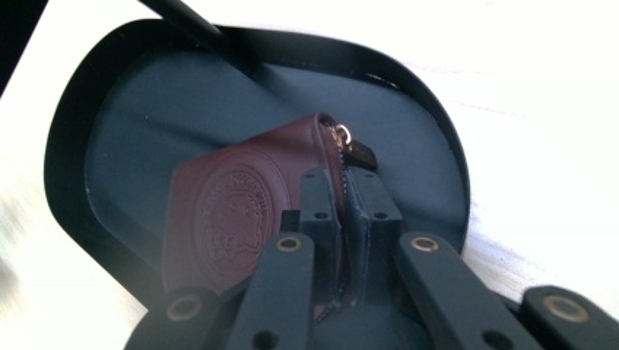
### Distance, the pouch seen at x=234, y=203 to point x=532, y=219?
114 mm

